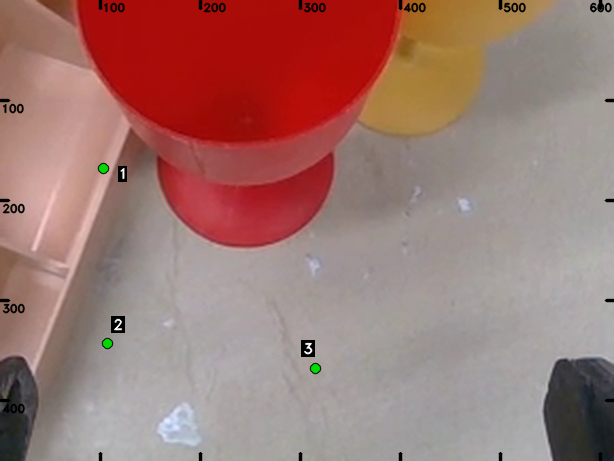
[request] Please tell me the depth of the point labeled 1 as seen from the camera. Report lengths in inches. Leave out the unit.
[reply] 13.8
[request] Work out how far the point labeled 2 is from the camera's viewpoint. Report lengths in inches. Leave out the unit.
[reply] 14.7
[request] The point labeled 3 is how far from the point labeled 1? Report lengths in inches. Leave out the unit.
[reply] 4.6
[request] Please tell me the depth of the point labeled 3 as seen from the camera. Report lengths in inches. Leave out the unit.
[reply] 14.9
